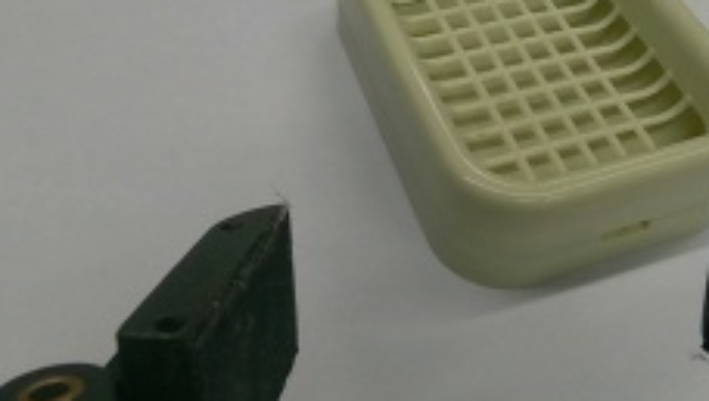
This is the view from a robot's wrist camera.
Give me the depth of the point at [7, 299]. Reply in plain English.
The point at [7, 299] is at a depth of 17.1 centimetres.

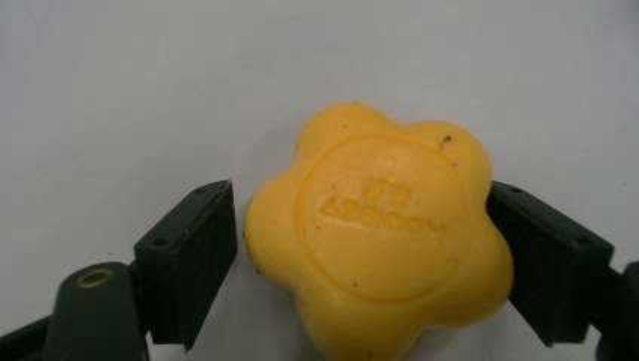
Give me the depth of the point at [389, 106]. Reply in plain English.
The point at [389, 106] is at a depth of 12.1 centimetres.

